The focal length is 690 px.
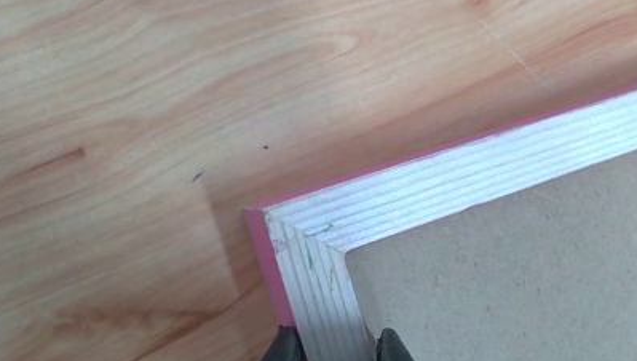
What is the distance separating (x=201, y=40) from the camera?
6.04 inches

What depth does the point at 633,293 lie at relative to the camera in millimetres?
182

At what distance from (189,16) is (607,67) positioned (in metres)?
0.11

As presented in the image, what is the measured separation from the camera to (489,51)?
0.17m

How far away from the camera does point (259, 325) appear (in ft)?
0.51

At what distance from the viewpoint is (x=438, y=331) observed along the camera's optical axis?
0.17m

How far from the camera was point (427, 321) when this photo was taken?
165mm

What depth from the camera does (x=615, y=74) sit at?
187 millimetres

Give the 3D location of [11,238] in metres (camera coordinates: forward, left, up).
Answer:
(0.140, 0.062, -0.012)

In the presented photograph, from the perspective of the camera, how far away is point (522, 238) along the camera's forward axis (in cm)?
17.3

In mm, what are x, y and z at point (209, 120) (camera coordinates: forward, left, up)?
(153, 23, 13)

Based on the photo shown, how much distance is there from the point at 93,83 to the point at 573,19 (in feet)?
0.40

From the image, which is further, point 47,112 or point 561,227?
point 561,227

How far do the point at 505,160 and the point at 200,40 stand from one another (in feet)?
0.24

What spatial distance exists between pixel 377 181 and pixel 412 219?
1.2 centimetres

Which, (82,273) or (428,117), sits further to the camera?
(428,117)

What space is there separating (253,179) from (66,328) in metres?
0.05

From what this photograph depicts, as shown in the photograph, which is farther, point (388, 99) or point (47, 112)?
point (388, 99)

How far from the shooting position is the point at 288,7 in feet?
0.52

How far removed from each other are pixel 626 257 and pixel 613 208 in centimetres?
1.4

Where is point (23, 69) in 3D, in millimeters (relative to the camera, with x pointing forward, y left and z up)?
(142, 59, 22)
